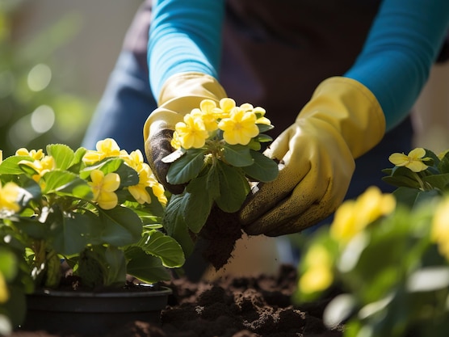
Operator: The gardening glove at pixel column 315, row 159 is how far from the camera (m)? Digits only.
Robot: 0.982
